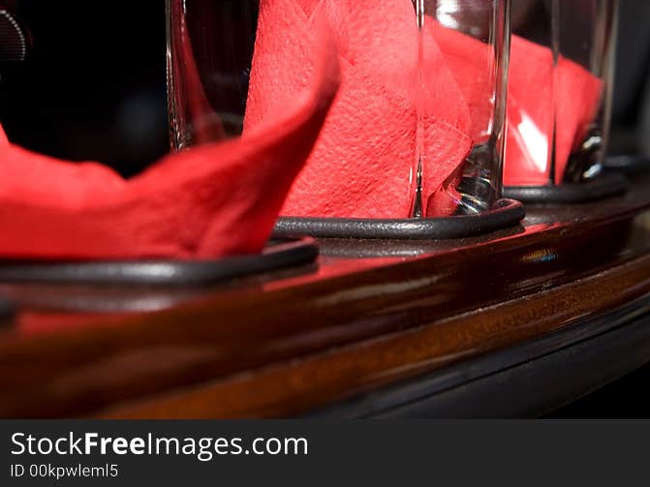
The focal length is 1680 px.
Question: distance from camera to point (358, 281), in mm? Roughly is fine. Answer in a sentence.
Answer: I'd say 406 millimeters.

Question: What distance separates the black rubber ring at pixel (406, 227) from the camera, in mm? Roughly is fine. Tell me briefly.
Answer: Around 461 millimeters.

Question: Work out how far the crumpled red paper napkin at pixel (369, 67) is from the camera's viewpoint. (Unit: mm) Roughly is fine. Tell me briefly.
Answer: Roughly 469 millimeters from the viewpoint.

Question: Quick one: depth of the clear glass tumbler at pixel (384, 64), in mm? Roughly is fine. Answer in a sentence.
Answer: It's roughly 469 millimeters from the lens.

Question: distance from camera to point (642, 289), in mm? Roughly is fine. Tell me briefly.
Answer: Roughly 518 millimeters from the viewpoint.

